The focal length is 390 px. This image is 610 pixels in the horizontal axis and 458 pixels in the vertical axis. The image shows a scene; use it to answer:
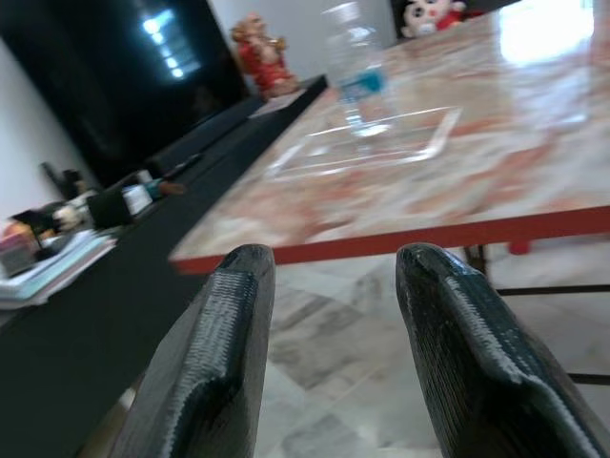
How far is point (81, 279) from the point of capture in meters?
0.92

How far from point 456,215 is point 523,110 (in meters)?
0.17

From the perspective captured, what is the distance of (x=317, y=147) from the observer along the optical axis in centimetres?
47.1

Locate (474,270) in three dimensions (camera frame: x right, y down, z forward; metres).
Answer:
(0.033, 0.009, 0.076)

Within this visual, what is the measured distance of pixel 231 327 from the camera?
0.197 ft

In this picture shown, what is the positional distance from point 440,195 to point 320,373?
0.93 metres

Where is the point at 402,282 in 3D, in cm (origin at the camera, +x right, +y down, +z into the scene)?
(2.3, 1.4, 9.5)

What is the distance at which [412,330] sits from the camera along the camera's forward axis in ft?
0.29

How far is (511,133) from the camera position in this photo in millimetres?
319

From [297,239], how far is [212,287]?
229mm

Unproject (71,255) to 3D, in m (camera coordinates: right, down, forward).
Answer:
(-0.550, 0.069, 0.897)

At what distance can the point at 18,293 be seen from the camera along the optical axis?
0.81 m

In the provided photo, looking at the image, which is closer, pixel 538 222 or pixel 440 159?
pixel 538 222

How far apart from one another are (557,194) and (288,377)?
103.0cm

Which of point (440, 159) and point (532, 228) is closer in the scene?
point (532, 228)

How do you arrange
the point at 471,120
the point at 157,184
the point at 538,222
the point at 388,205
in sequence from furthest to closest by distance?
1. the point at 157,184
2. the point at 471,120
3. the point at 388,205
4. the point at 538,222

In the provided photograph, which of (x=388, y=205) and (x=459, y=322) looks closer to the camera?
(x=459, y=322)

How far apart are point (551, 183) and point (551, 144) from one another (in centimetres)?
5.6

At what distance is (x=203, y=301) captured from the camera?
6.5 cm

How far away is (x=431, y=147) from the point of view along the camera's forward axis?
1.159 feet

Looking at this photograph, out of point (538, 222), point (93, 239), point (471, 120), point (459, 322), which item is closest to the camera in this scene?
point (459, 322)

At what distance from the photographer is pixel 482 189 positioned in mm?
262

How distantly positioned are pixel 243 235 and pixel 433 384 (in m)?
0.28
